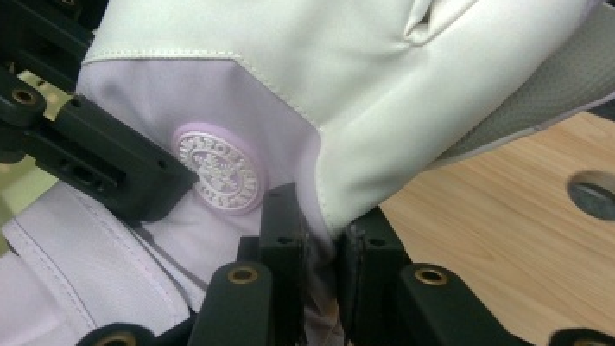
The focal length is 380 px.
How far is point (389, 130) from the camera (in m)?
0.072
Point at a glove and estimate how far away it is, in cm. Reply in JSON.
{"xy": [311, 90], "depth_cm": 7.6}
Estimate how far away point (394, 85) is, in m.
0.071
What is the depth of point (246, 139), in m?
0.086
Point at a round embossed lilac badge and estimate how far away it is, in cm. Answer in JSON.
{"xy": [209, 151], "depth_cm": 8.9}
